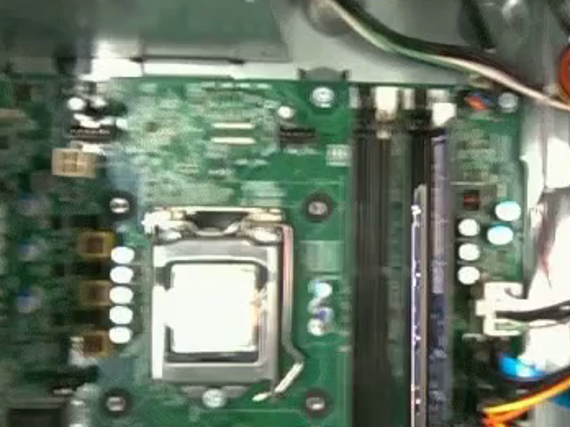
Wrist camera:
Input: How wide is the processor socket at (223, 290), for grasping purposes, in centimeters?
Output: 5.1 cm
